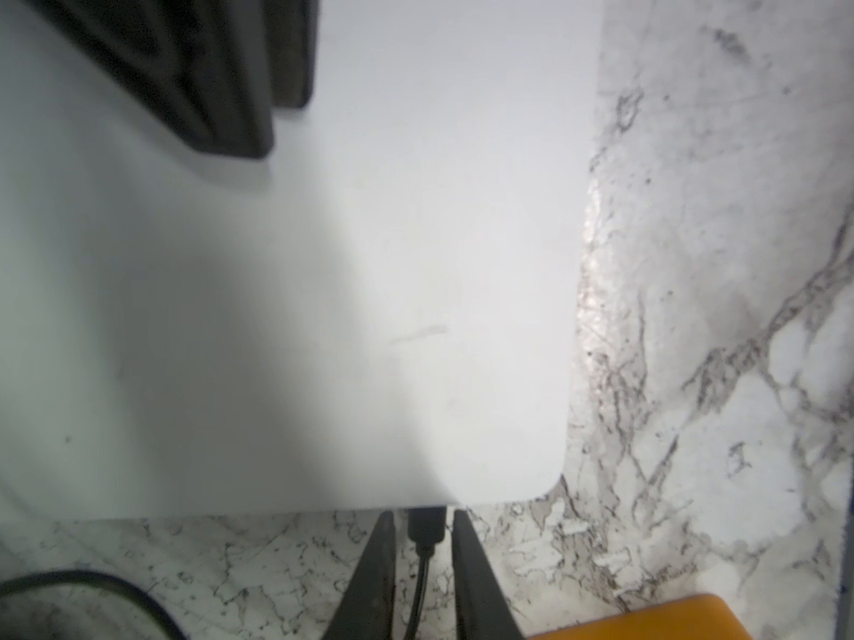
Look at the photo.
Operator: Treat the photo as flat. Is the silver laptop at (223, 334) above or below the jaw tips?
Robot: Above.
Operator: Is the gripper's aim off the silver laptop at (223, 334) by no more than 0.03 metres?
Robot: Nope.
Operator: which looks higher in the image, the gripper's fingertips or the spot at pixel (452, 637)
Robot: The gripper's fingertips.
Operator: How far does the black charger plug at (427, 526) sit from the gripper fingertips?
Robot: ~0.3 centimetres.
